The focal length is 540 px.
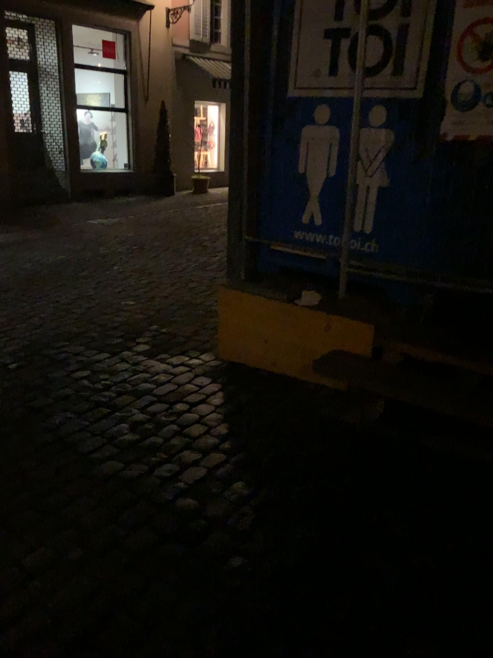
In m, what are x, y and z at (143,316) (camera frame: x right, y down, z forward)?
(-0.84, -0.05, 4.50)

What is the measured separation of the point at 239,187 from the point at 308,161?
646mm

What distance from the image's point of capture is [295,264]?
3.44m

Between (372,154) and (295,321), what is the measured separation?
100 centimetres

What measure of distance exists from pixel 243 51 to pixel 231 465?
231 centimetres

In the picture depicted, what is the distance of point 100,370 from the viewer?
3520 millimetres

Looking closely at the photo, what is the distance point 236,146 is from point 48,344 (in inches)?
77.4

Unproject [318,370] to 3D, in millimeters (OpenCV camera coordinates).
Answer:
(371, 246, 2764)

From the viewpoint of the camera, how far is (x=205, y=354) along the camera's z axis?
145 inches

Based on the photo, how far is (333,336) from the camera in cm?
300

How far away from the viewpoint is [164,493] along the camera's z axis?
2.26 m

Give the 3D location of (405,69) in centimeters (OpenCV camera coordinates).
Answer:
(76, -119, 258)

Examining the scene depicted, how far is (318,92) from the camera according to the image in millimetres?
2877

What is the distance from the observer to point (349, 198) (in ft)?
9.63

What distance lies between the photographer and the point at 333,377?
2.76m

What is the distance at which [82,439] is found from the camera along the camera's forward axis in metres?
2.73

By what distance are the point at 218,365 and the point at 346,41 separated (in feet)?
6.49
